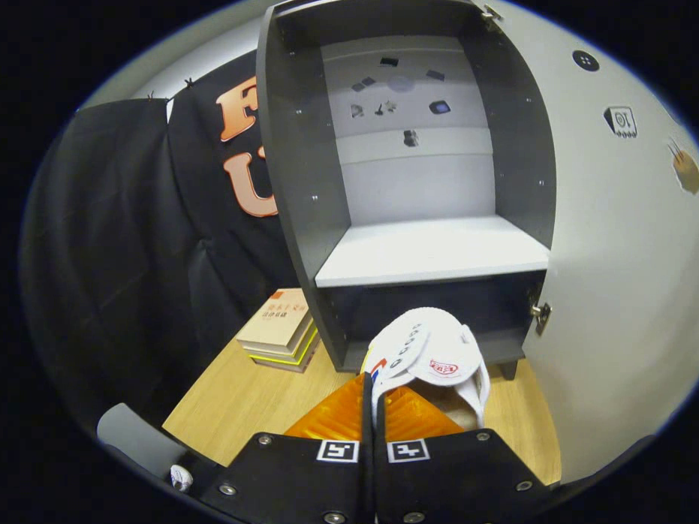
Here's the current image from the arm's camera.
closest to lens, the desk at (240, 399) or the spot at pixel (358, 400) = The spot at pixel (358, 400)
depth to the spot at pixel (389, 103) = 42.7 cm
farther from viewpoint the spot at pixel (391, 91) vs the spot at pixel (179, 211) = The spot at pixel (179, 211)
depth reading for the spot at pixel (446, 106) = 40.2 cm
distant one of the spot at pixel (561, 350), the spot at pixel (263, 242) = The spot at pixel (263, 242)
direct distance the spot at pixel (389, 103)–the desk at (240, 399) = 83.5 cm
